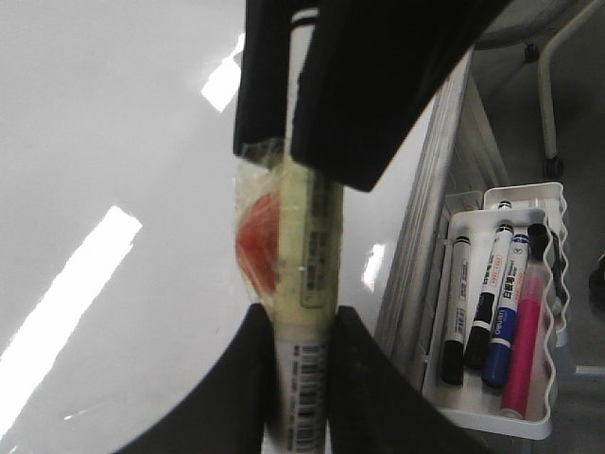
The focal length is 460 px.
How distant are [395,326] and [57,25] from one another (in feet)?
0.936

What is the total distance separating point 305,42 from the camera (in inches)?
3.99

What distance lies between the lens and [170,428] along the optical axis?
0.065 meters

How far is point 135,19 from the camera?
0.330m

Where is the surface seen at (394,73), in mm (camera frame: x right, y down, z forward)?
(16, -23, 81)

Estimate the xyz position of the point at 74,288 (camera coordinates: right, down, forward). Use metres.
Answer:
(-0.098, 0.034, 0.202)

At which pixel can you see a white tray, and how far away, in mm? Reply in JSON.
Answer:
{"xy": [444, 388], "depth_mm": 365}

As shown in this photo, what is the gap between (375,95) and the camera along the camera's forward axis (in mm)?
83

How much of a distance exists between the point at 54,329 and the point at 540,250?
375 mm

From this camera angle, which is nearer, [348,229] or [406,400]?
[406,400]

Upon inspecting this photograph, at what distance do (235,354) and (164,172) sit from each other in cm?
17.7

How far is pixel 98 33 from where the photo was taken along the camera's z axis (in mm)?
313

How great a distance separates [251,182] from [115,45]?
0.241 metres

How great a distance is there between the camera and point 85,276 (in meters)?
0.206

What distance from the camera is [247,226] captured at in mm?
115

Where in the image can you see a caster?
(554, 167)

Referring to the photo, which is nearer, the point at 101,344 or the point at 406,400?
the point at 406,400

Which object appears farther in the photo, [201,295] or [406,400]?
[201,295]

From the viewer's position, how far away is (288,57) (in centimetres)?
10.8
